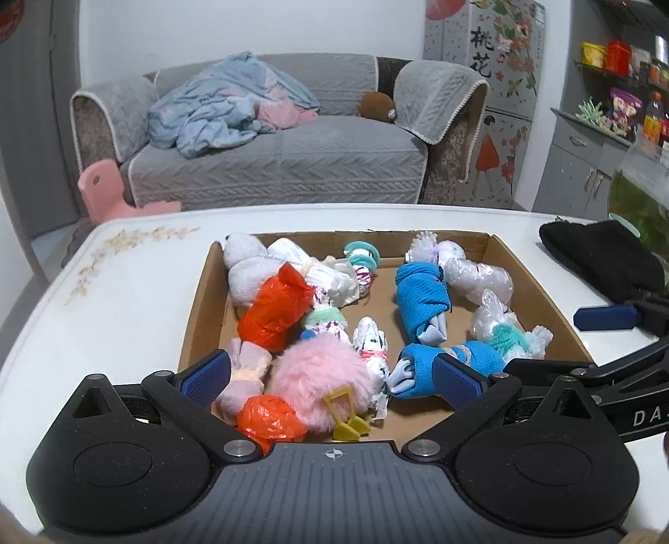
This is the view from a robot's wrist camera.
**Question:** Guess how far pixel (502,276) is from the lens. I need it in mm. Answer in a sentence.
**Answer:** In this image, the depth of pixel (502,276) is roughly 287 mm.

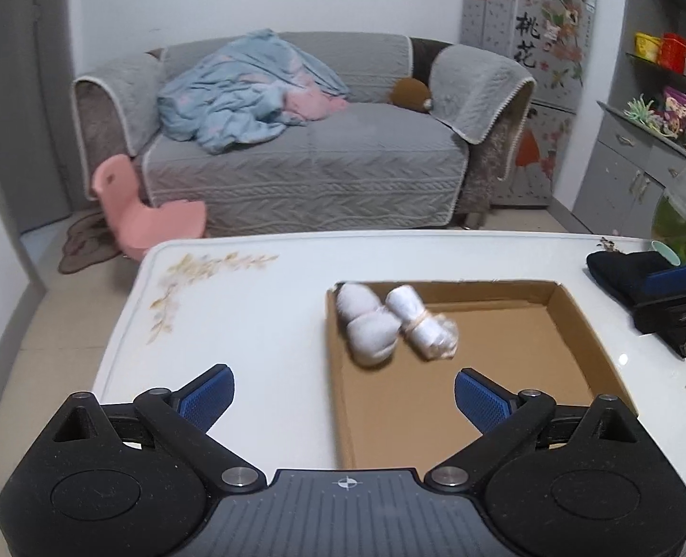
**Question:** Guess how far pixel (430,72) is from the lens. I need it in mm. Answer in a sentence.
**Answer:** In this image, the depth of pixel (430,72) is roughly 1478 mm.

